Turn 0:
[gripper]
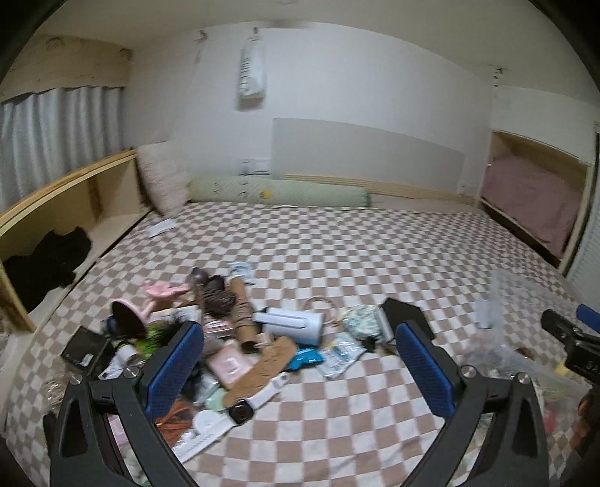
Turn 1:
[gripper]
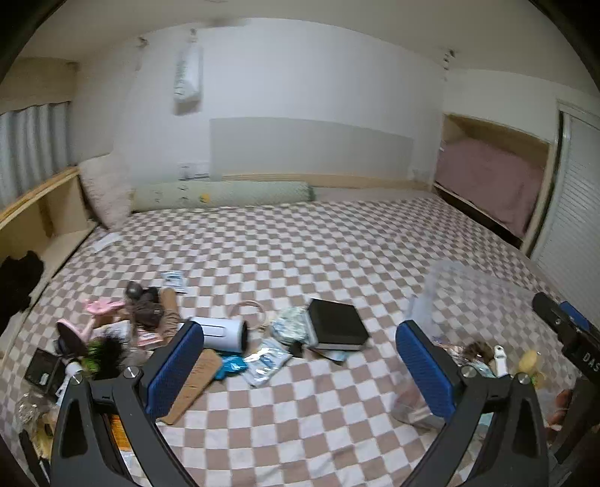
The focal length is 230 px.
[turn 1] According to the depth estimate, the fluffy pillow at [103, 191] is 67cm from the camera.
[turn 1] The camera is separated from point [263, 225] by 89cm.
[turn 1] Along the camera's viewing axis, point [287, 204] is 106cm out.
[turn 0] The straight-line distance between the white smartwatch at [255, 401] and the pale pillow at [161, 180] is 88cm.
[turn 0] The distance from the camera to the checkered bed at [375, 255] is 74cm.
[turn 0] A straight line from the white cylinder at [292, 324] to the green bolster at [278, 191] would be 77cm long.
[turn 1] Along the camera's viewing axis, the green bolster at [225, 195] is 100cm out.
